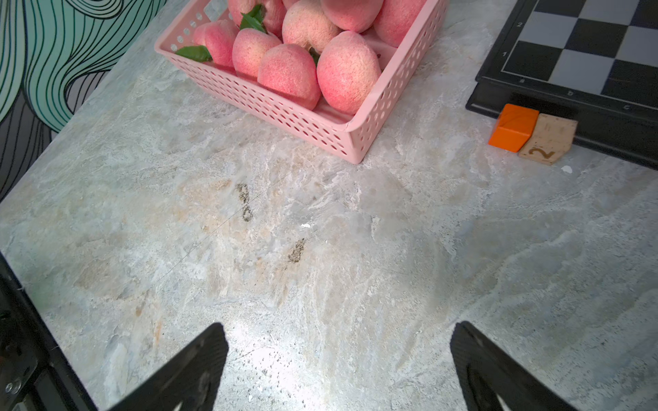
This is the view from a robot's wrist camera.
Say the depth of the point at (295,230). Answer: 272 mm
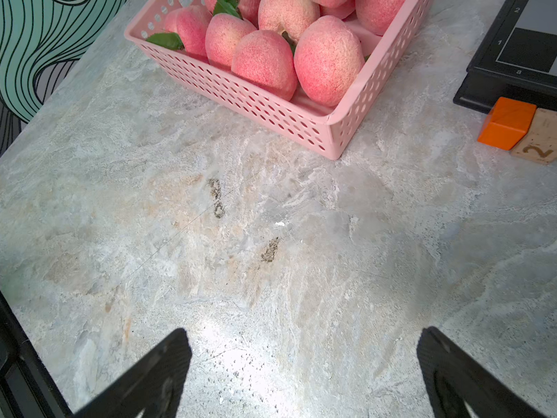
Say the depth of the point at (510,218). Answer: 192 mm
